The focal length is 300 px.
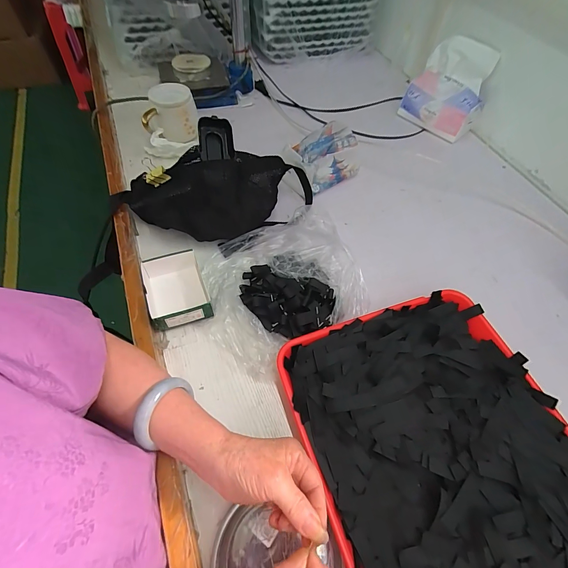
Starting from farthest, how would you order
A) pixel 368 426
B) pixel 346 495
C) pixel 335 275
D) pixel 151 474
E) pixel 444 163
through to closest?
pixel 444 163
pixel 335 275
pixel 368 426
pixel 346 495
pixel 151 474

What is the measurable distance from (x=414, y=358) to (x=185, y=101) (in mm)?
607

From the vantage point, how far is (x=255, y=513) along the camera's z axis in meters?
0.324

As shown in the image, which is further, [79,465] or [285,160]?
[285,160]

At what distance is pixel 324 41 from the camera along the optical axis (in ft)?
2.748

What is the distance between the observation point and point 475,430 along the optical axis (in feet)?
1.148

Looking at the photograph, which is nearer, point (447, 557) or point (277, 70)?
point (447, 557)

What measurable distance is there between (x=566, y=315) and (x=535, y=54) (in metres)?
0.483

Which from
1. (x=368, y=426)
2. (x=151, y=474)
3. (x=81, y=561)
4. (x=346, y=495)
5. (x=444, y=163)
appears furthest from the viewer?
(x=444, y=163)

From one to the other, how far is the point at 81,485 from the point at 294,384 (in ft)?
0.753

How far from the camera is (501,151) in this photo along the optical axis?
0.672 m

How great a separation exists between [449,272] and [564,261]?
0.202m

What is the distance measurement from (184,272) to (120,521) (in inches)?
12.82

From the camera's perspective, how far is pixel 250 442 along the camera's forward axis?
0.908 ft

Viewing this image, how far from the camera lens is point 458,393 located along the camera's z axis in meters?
0.372

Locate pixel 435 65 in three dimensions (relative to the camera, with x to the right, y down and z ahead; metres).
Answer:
(0.327, -0.470, 0.668)

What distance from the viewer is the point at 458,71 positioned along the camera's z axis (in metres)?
0.645

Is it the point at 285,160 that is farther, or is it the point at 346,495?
the point at 285,160

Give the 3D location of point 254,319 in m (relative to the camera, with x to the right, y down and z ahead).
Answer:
(-0.040, 0.049, 0.411)

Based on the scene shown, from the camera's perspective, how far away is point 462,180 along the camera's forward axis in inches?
23.91

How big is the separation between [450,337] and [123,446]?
1.372ft

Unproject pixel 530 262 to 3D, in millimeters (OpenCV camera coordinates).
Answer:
(416, -35, 518)

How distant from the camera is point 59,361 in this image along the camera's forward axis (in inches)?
10.42
